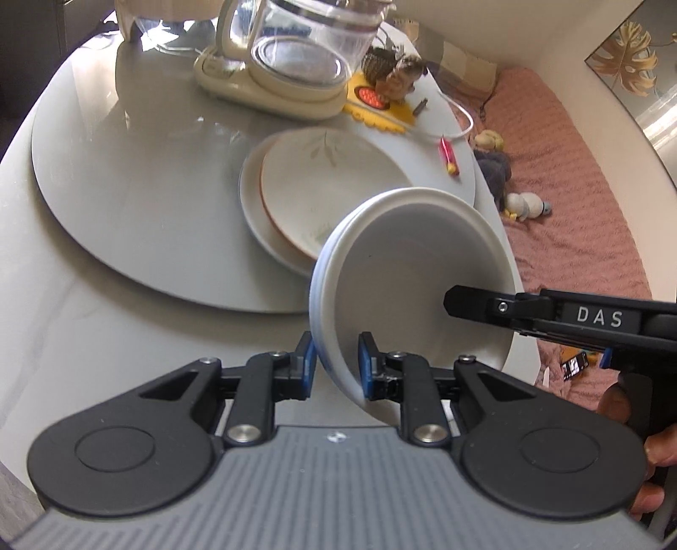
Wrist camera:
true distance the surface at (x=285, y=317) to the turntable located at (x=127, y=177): 24 centimetres
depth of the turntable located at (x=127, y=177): 28 centimetres
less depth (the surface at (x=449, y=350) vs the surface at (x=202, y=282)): the surface at (x=449, y=350)
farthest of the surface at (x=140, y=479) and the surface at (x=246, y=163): the surface at (x=246, y=163)
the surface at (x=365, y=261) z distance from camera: 16 centimetres
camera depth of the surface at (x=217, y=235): 30 centimetres
